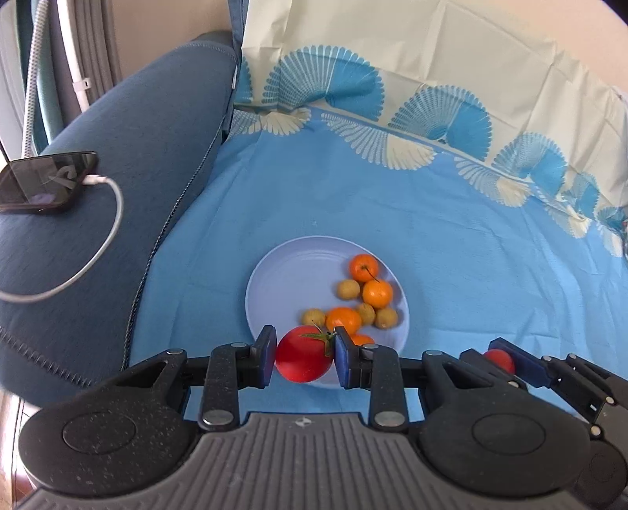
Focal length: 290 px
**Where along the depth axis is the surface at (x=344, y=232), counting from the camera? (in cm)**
41.9 cm.

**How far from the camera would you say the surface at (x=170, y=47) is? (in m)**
0.606 m.

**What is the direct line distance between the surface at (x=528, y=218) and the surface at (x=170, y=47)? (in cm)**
104.7 cm.

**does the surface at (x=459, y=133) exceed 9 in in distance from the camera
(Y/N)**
Y.

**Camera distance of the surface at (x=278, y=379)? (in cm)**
28.8 cm.

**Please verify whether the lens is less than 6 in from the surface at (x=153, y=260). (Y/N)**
N.

